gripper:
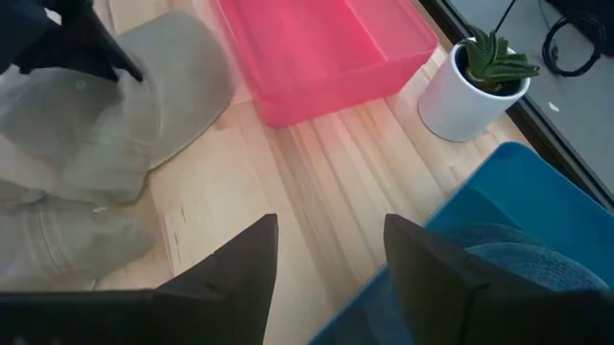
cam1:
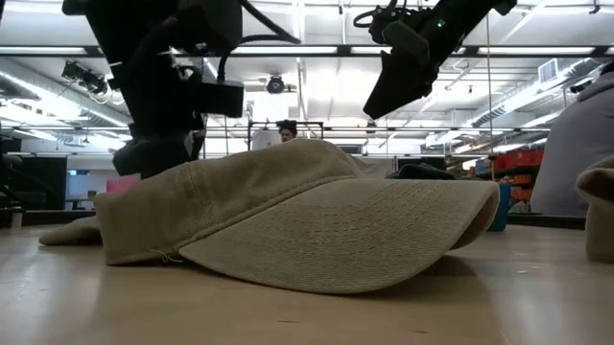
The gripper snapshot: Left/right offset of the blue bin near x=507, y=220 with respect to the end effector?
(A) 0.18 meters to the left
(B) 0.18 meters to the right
B
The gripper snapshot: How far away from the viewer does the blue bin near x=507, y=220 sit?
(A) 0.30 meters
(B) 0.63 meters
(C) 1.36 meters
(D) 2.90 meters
A
